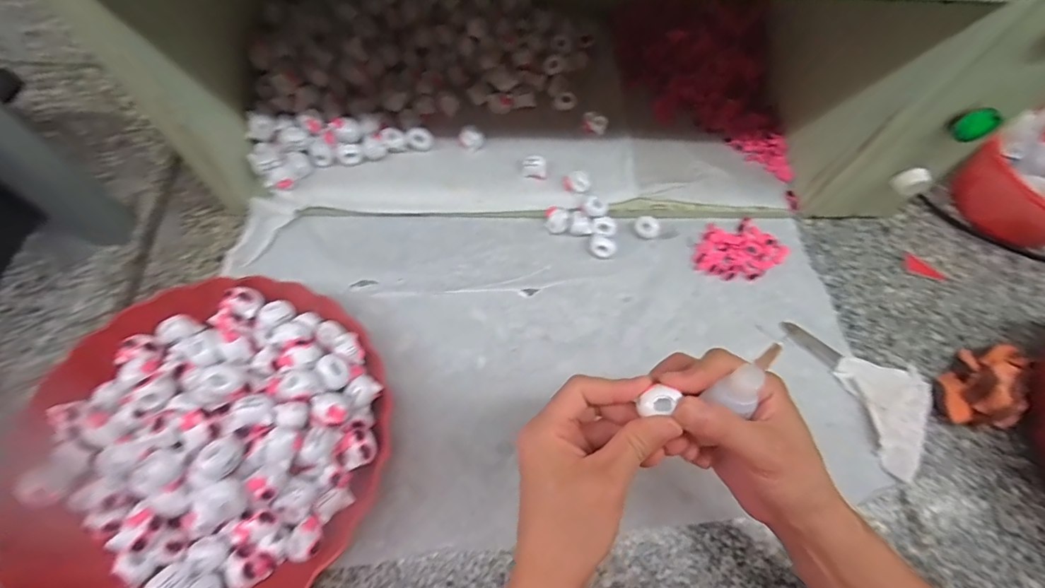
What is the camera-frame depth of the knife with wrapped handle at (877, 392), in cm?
40.4
